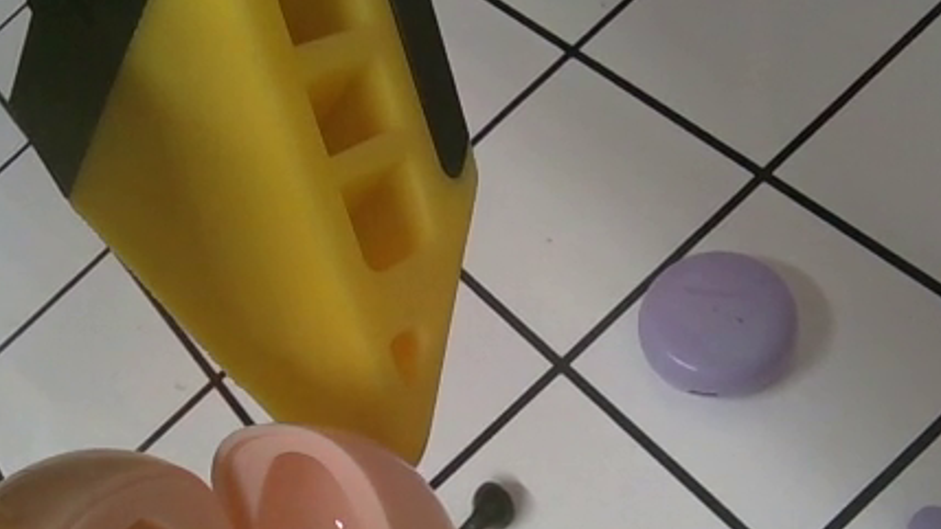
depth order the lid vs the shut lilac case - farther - the shut lilac case
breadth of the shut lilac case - 4.8cm
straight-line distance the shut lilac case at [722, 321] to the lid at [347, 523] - 21.6cm
